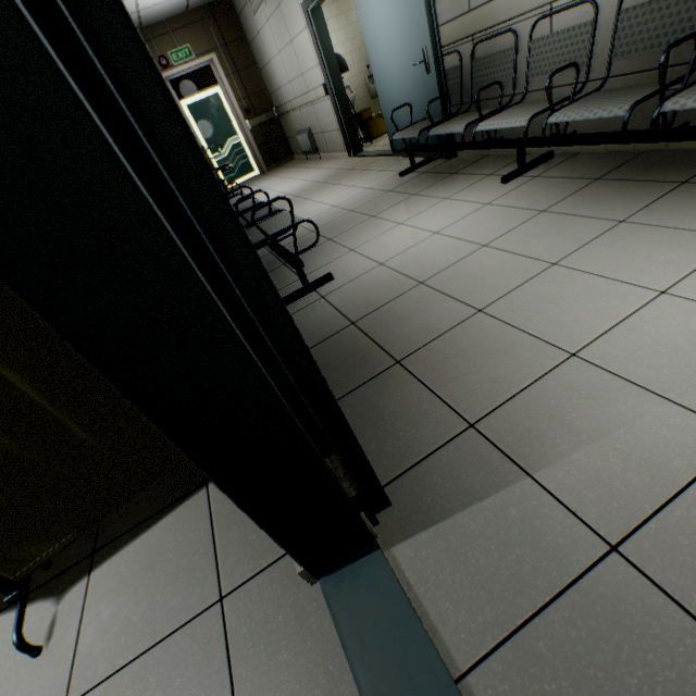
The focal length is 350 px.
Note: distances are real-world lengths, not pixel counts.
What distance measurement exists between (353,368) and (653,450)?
1.14 meters

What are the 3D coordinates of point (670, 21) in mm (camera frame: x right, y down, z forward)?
(1853, -1878, 2000)

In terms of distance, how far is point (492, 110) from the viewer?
10.0 feet

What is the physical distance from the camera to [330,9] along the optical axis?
823cm

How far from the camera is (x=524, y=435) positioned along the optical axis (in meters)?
1.16

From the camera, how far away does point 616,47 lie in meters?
2.26

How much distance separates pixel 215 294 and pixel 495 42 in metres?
3.85

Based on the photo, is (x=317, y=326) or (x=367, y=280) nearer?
(x=317, y=326)

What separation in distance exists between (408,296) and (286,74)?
7.37 m

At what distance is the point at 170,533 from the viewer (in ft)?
4.44

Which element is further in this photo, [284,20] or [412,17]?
[284,20]

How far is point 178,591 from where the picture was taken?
116 cm

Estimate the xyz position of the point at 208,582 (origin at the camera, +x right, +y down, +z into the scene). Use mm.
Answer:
(-462, 774, 1149)

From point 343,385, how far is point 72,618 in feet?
4.25

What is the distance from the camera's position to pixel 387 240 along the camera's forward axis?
2840 mm

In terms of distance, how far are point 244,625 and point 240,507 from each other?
0.51m

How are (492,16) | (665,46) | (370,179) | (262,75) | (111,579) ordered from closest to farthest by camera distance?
(111,579) → (665,46) → (492,16) → (370,179) → (262,75)

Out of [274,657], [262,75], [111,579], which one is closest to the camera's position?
[274,657]

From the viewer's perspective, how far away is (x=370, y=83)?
9.24 metres

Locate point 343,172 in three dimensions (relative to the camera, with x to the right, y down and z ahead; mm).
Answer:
(-80, -2861, 5668)

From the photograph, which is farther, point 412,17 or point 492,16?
point 412,17

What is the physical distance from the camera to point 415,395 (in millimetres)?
1463

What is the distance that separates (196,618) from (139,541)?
1.54 ft
